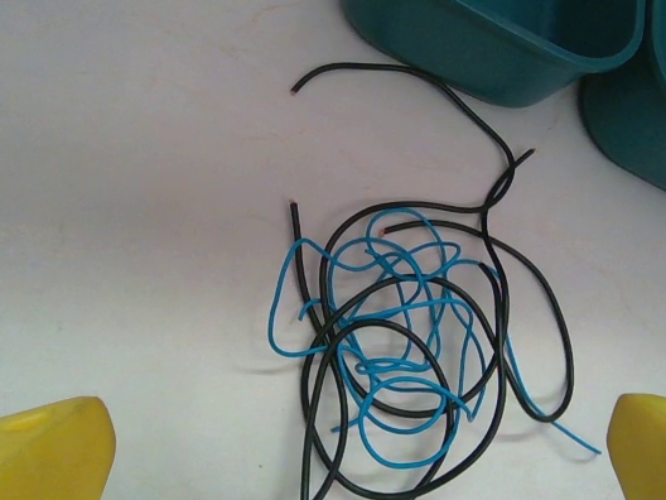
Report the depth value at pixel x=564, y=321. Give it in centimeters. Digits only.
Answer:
26.2
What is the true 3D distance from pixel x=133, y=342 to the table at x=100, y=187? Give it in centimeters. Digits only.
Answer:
6.5
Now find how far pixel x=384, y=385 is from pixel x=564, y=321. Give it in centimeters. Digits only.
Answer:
11.9
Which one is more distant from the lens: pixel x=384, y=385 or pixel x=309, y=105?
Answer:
pixel x=309, y=105
